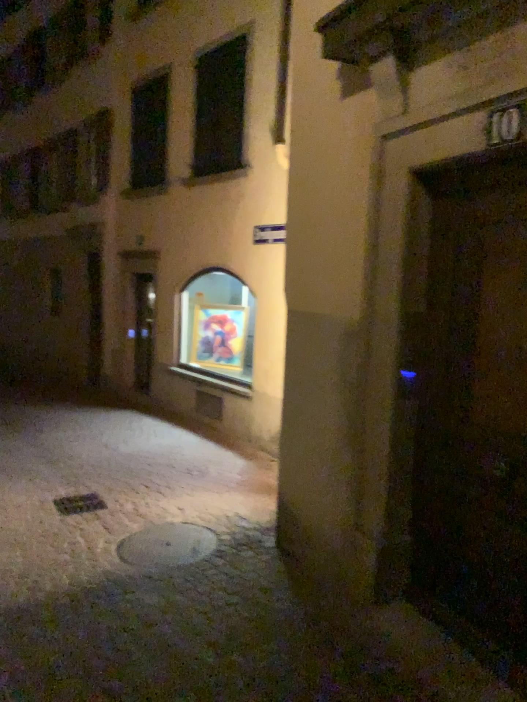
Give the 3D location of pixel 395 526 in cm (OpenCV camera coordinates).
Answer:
(72, 99, 319)

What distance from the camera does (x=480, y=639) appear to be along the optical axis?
281 cm

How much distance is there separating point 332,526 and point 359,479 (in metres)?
0.48

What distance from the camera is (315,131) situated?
12.4ft

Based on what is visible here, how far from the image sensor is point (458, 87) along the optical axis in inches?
104

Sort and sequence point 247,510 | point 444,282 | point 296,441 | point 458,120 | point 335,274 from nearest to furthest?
point 458,120
point 444,282
point 335,274
point 296,441
point 247,510

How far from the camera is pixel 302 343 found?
3850mm

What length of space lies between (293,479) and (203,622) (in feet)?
3.89

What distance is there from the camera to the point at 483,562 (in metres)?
2.77

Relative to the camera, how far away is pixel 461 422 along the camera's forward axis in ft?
9.65

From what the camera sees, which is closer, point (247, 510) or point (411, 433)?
point (411, 433)

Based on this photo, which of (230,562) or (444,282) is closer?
(444,282)

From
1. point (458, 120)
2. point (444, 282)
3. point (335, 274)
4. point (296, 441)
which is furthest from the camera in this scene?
point (296, 441)

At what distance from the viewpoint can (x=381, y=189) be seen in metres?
3.18

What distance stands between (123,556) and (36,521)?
1026 mm

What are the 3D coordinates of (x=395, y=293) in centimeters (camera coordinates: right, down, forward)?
(68, -26, 303)

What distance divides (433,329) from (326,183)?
127cm

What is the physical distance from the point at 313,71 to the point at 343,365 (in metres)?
1.92

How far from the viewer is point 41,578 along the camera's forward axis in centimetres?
363

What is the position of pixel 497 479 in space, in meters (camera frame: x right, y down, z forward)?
(1.08, 0.63, 2.72)

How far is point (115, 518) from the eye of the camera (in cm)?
469

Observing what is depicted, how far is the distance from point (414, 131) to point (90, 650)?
2.99m
